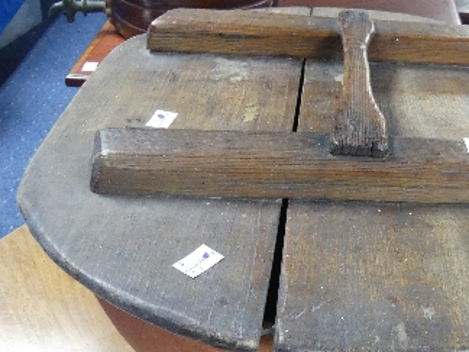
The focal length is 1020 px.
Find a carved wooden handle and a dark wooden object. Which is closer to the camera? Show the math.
Carved wooden handle: at (358, 93), depth: about 82.4 cm
Dark wooden object: at (361, 246), depth: about 71.7 cm
Depths: 71.7 < 82.4
Closer to the camera: dark wooden object
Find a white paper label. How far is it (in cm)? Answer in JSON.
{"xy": [199, 261], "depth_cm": 69.7}
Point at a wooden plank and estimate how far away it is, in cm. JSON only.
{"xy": [365, 173], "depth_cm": 74.6}
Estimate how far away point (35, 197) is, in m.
0.738
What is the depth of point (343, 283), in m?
0.688
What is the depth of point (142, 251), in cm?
70.0
